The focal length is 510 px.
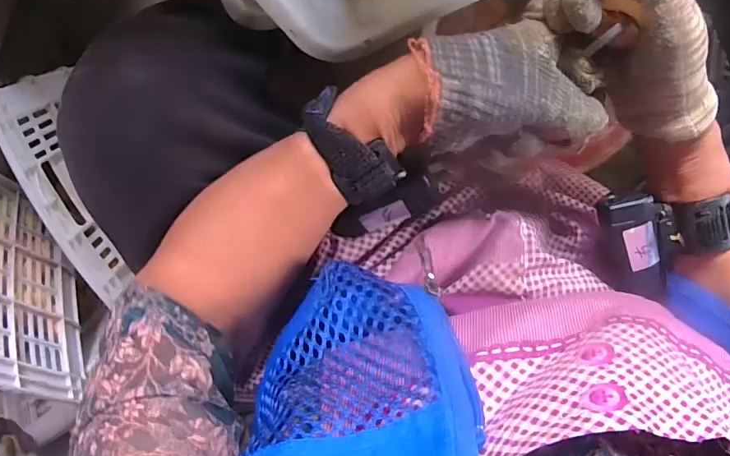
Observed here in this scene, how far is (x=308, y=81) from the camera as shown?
0.343 metres

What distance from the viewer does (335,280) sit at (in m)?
0.261

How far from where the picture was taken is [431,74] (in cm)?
24.5

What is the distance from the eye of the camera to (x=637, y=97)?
0.812 ft

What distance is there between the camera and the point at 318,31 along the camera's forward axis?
34.0 cm

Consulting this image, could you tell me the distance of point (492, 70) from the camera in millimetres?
246

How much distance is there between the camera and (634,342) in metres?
0.186
